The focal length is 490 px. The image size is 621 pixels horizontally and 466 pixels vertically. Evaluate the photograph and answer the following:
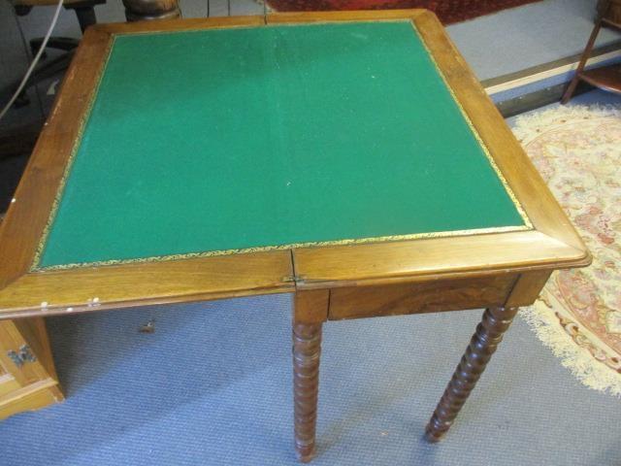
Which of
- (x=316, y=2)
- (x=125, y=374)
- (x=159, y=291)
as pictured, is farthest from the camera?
(x=316, y=2)

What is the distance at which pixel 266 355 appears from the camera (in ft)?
5.31

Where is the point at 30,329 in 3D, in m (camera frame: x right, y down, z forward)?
(-0.78, 0.27, 1.38)

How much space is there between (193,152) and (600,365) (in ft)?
4.74

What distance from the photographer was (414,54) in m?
1.29

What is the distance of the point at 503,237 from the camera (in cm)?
85

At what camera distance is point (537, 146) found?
2.42 meters

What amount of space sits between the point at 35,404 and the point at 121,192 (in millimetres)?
918

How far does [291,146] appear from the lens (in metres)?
1.02

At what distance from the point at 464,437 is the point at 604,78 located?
2.11m

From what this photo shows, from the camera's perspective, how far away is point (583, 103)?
2.75 m

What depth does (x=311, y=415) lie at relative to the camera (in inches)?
46.0

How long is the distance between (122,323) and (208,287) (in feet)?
3.55

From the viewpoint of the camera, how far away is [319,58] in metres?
1.29

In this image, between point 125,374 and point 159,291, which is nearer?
point 159,291

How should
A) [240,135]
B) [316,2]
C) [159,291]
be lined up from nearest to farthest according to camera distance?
[159,291]
[240,135]
[316,2]

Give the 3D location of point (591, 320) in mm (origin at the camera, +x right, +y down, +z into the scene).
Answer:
(979, 306, 1722)

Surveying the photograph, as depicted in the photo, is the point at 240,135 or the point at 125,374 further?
the point at 125,374

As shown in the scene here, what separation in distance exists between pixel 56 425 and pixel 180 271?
0.98 meters

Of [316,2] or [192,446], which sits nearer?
[192,446]

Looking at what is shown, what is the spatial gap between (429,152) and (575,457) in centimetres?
102

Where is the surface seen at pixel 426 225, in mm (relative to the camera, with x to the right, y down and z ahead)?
(203, -13, 866)

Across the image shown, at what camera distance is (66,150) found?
0.99m
